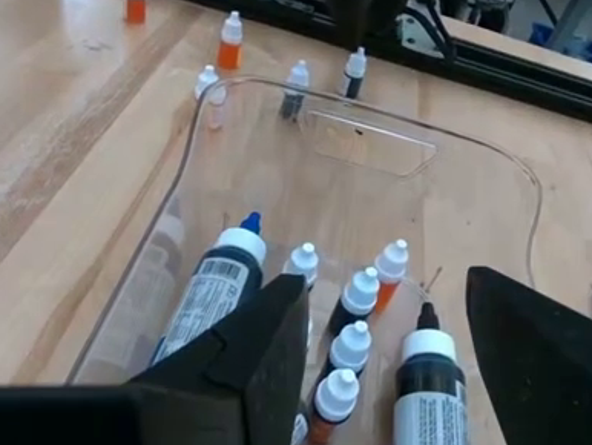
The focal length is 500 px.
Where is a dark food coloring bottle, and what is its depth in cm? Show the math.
Location: (428, 407)
Edges: (397, 388), (465, 388)
Size in pixels = 465 - 397 = 68 px
Actual size ≈ 3.0 cm
Distance = focal length × actual size / size in pixels = 500 × 3.0 / 68 = 22.1 cm
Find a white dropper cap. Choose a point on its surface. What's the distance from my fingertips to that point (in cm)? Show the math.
Where the fingertips would meet: pixel (388, 287), depth ≈ 10.9 cm
White dropper cap: pixel (336, 392), depth ≈ 21.2 cm
Forward = object depth - fingertip depth = 21.2 - 10.9 = 10.3 cm
Right of the fingertips ≈ -1.2 cm
Down from the fingertips ≈ 6.2 cm
Distance = √(forward² + right² + down²) = √(10.3² + (-1.2)² + 6.2²) = 12.1 cm
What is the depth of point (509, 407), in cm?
8.5
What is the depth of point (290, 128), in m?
0.395
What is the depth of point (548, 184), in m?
0.438
